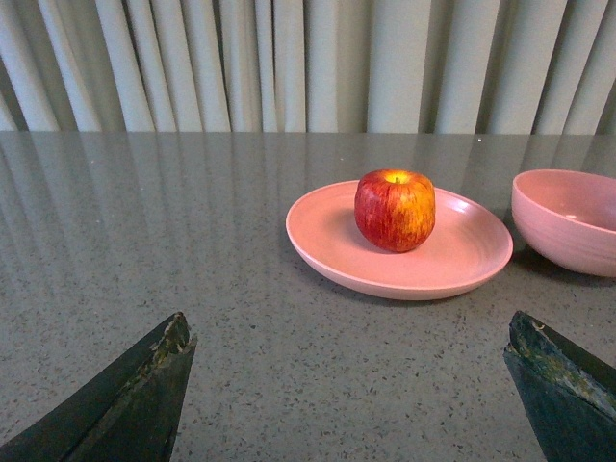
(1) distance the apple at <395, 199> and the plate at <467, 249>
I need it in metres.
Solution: Close to 0.091 m.
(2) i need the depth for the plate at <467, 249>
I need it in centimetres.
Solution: Roughly 34.0 cm from the viewpoint.
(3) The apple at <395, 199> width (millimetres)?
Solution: Looks like 66 mm.
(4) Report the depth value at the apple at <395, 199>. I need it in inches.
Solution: Close to 11.9 in.
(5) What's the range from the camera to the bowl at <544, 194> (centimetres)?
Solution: I'd say 37.6 cm.
